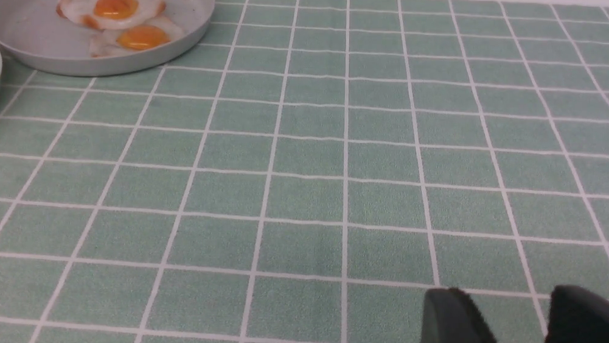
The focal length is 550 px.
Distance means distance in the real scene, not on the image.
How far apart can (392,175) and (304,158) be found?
2.25 inches

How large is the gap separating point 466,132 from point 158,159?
0.688 feet

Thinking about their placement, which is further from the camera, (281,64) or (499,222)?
(281,64)

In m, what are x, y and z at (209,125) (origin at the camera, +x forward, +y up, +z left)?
(0.383, 0.032, 0.066)

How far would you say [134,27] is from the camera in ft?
1.524

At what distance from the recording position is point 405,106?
0.410 m

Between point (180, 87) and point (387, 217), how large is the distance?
0.195 meters

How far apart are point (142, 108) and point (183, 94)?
0.108 feet

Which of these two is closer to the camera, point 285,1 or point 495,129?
point 495,129

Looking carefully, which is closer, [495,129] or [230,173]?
[230,173]

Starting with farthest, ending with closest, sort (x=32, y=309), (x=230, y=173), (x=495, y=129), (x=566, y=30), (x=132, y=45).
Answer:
(x=566, y=30) → (x=132, y=45) → (x=495, y=129) → (x=230, y=173) → (x=32, y=309)

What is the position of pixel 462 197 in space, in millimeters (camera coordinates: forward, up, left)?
(337, -16, -95)

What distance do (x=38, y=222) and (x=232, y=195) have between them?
11.1 cm

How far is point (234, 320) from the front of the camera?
264mm

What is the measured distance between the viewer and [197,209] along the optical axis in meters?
0.321

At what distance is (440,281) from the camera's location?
0.287 meters

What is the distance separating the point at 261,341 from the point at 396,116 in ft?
0.673

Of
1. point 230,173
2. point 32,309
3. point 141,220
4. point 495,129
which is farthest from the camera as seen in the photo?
point 495,129

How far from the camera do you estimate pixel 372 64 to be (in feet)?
1.491

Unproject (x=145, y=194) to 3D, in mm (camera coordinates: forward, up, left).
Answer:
(329, -14, 95)

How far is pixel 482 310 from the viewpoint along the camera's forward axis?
0.274m

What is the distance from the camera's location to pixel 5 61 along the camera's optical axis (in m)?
0.440

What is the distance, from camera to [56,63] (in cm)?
41.4
